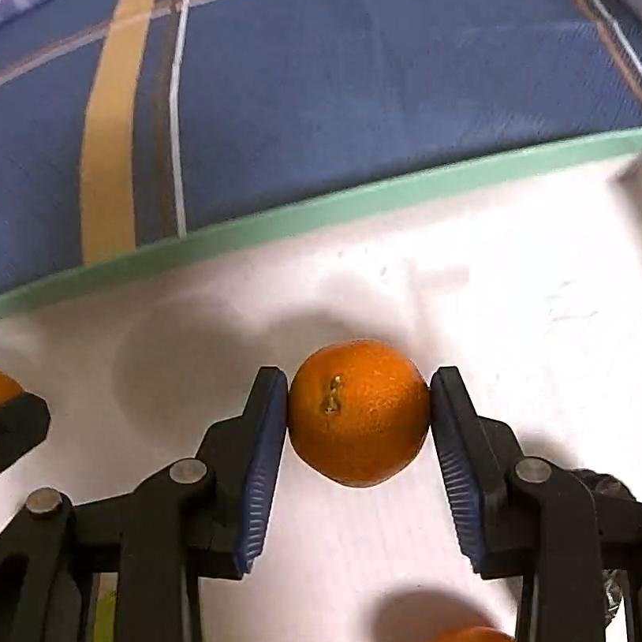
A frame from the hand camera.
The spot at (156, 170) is 0 centimeters above the table.
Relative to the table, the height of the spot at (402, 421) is 4 centimeters.
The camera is 15 centimeters above the table.
